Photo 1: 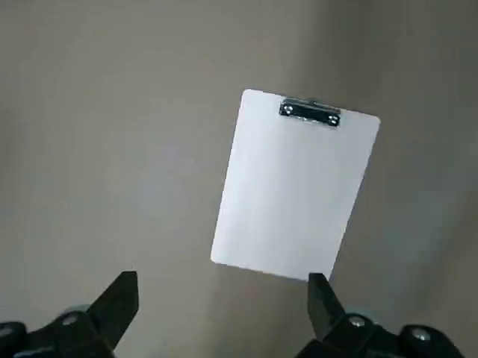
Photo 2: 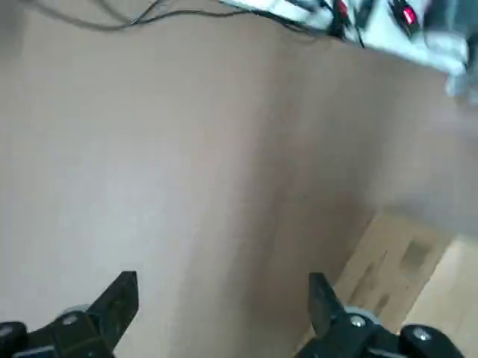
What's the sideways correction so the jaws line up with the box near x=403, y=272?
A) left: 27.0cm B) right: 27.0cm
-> B) right: 27.0cm
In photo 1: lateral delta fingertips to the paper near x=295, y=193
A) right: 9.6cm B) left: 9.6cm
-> A) right: 9.6cm
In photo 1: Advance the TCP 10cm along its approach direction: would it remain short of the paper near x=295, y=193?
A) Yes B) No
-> A) Yes
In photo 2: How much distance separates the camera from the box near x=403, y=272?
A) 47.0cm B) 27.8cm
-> A) 47.0cm
